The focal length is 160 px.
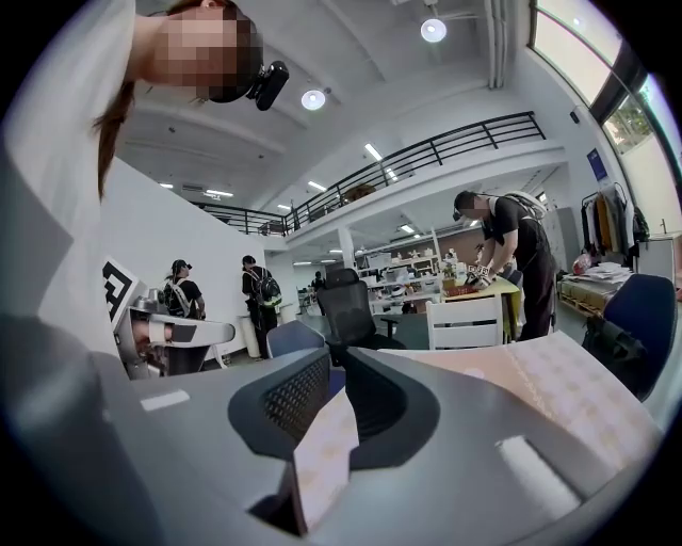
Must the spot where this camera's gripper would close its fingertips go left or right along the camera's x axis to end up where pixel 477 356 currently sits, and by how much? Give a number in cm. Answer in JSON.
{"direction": "right", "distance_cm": 43.9}

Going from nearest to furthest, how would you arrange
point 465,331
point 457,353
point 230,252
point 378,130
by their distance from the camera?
point 457,353 → point 465,331 → point 230,252 → point 378,130

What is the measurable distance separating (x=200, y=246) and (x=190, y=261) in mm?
314

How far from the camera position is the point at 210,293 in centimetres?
211.7

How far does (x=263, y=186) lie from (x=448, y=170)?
6.60m

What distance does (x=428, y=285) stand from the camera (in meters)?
2.99

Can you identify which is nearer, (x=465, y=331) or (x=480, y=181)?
(x=465, y=331)

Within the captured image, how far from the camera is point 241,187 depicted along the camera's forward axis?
598.2 centimetres

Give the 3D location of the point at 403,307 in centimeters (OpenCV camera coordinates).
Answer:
(142.8, 87.1, 344.4)

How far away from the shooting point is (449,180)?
2.49 m

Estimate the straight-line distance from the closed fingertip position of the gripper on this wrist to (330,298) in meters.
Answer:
1.38

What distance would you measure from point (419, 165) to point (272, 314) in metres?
4.06

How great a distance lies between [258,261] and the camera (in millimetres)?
3056

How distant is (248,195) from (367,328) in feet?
25.84

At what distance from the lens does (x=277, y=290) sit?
2201 mm

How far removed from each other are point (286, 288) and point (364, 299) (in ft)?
17.73

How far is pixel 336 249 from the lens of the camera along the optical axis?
21.917 feet

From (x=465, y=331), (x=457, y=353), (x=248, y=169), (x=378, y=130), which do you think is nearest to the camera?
(x=457, y=353)

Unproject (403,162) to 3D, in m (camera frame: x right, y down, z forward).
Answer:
(1.563, -2.639, 3.405)

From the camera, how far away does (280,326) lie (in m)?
0.97

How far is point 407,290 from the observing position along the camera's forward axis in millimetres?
3468

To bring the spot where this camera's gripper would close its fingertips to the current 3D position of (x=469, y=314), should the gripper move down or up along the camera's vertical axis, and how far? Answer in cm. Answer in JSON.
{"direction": "down", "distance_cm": 15.6}

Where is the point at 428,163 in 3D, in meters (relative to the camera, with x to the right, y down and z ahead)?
(1.861, -2.214, 2.765)

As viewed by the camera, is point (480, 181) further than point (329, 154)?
No

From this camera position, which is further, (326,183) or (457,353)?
(326,183)

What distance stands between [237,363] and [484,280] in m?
3.29

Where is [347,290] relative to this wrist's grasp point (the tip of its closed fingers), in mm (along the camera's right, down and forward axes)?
(82, 154, 1432)
